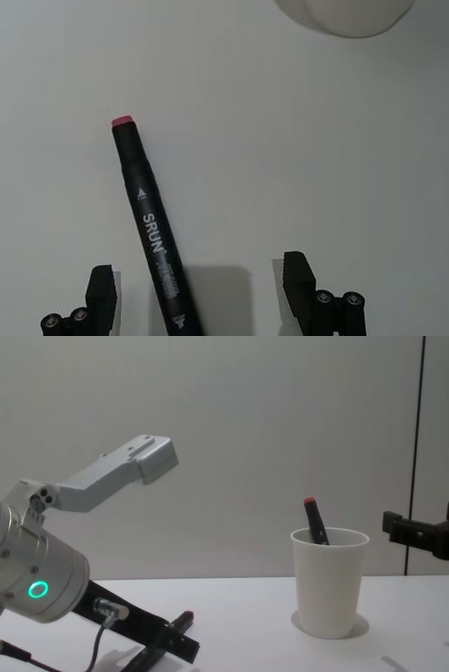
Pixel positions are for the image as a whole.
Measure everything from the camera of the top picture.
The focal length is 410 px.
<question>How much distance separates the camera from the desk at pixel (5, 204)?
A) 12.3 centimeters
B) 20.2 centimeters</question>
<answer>B) 20.2 centimeters</answer>
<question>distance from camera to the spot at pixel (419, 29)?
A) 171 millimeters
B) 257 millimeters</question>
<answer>B) 257 millimeters</answer>
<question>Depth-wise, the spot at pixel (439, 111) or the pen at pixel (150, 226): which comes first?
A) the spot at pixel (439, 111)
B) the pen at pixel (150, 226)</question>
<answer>B) the pen at pixel (150, 226)</answer>
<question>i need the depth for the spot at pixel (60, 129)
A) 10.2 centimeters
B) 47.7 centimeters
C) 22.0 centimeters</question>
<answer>C) 22.0 centimeters</answer>
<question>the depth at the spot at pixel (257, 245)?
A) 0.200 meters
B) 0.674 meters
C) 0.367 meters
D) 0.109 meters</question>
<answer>A) 0.200 meters</answer>
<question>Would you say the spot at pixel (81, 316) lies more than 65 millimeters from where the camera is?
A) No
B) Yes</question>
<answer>B) Yes</answer>
